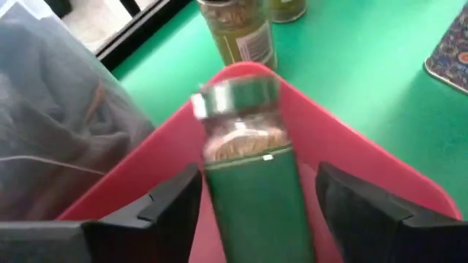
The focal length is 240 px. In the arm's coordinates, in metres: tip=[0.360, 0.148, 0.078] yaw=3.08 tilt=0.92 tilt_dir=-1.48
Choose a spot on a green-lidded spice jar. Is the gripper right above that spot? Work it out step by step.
Green-lidded spice jar: at (245, 139)
Spot straight below the gripper: (258, 174)
Offset right in the image ≈ -0.002 m
Offset up in the image ≈ 0.008 m
Image right, in the arm's axes = (cos(yaw), sin(yaw)) = (cos(3.08), sin(3.08)) = (-0.998, 0.062)
Image up, in the arm's axes = (-sin(yaw), cos(yaw)) = (-0.062, -0.998)
Move = offset right × image right + offset up × image up = -0.002 × (-0.998, 0.062) + 0.008 × (-0.062, -0.998) = (0.002, -0.008) m
Target = tip + move = (0.360, 0.148) + (0.002, -0.008) = (0.362, 0.140) m
Distance to move = √(0.002² + (-0.008)²) = 0.008 m
Lined up (within 0.02 m)? 0.008 < 0.02, so yes
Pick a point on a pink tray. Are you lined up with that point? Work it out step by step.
Pink tray: at (351, 153)
Spot straight below the gripper: (258, 174)
Offset right in the image ≈ 0.044 m
Offset up in the image ≈ 0.008 m
Image right, in the arm's axes = (cos(yaw), sin(yaw)) = (cos(3.08), sin(3.08)) = (-0.998, 0.062)
Image up, in the arm's axes = (-sin(yaw), cos(yaw)) = (-0.062, -0.998)
Move = offset right × image right + offset up × image up = 0.044 × (-0.998, 0.062) + 0.008 × (-0.062, -0.998) = (-0.044, -0.005) m
Target = tip + move = (0.360, 0.148) + (-0.044, -0.005) = (0.316, 0.143) m
Distance to move = √((-0.044)² + (-0.005)²) = 0.044 m
Lined up (within 0.02 m)? 0.044 ≥ 0.02, so no
